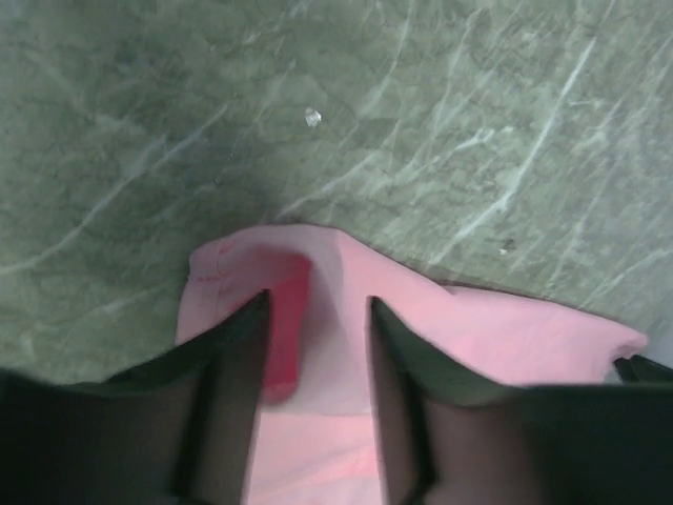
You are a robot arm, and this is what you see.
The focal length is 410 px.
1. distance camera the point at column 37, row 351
14.5cm.
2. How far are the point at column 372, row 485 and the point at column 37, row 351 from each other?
About 29.0cm apart.
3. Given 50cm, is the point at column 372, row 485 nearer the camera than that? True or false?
True
